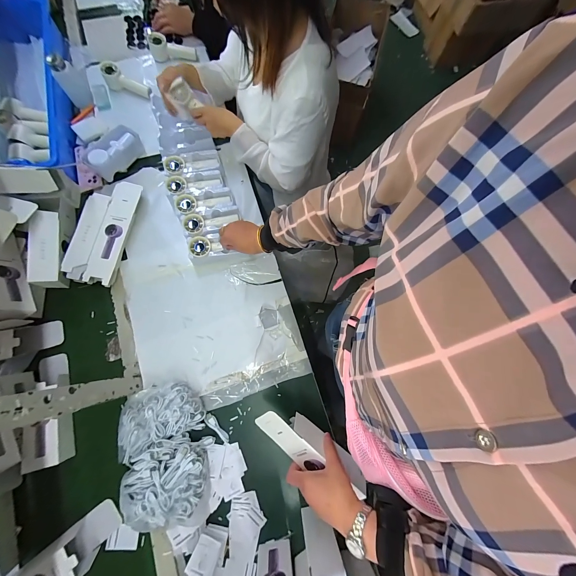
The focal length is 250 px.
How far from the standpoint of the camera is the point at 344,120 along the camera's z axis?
1475 millimetres

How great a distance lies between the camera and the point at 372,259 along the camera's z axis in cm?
44.4

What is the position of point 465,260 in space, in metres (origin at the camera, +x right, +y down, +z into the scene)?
(0.114, -0.018, 0.163)

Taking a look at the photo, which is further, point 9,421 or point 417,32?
point 417,32

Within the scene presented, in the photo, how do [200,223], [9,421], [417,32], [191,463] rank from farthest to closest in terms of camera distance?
1. [417,32]
2. [200,223]
3. [191,463]
4. [9,421]

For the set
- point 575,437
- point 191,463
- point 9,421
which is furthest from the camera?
point 191,463

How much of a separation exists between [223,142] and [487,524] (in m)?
0.923

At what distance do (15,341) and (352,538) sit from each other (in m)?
0.786

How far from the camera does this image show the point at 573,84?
0.123m

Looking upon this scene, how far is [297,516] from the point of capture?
58.2 cm

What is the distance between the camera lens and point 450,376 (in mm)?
178

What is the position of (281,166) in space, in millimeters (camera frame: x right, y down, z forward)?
(-18, -326, 680)

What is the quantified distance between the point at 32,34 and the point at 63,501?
1.421 metres

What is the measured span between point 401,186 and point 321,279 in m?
0.976

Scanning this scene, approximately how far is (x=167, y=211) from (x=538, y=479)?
2.825 ft

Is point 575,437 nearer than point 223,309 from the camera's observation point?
Yes

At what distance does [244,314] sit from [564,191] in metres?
0.618

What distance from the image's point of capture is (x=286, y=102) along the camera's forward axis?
0.558 meters

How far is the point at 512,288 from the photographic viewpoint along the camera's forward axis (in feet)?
0.486

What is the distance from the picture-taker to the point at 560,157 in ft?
0.406

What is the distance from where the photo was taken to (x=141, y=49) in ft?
2.971

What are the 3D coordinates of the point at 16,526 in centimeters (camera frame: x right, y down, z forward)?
(-58.5, 51.4, 54.9)

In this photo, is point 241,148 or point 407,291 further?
point 241,148
